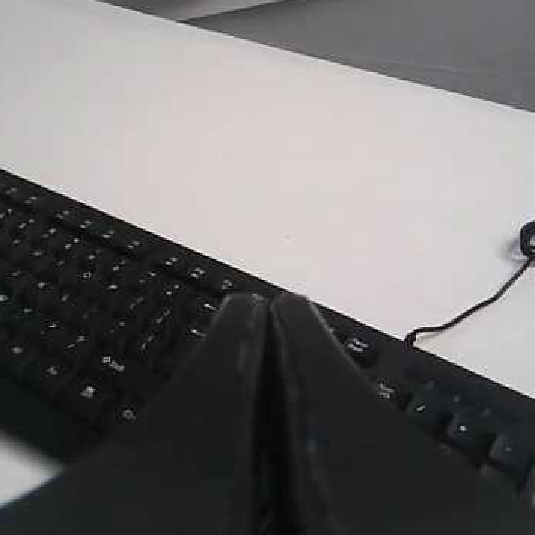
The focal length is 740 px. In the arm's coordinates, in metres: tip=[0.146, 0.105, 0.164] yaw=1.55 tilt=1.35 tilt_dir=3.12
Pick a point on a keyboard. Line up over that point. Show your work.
Keyboard: at (48, 285)
Going straight down, the gripper lands: below the image
Gap right in the image ≈ -0.107 m
Gap up in the image ≈ 0.219 m
Image right, in the arm's axes = (cos(yaw), sin(yaw)) = (cos(1.55), sin(1.55)) = (0.021, 1.000)
Image up, in the arm's axes = (-sin(yaw), cos(yaw)) = (-1.000, 0.021)
Move = gap right · image right + gap up · image up = -0.107 · (0.021, 1.000) + 0.219 · (-1.000, 0.021) = (-0.221, -0.102) m
New position = tip + move = (0.146, 0.105) + (-0.221, -0.102) = (-0.075, 0.003) m
Distance to move = √((-0.221)² + (-0.102)²) = 0.243 m
Lined up before moving (within 0.02 m)? 0.243 ≥ 0.02, so no
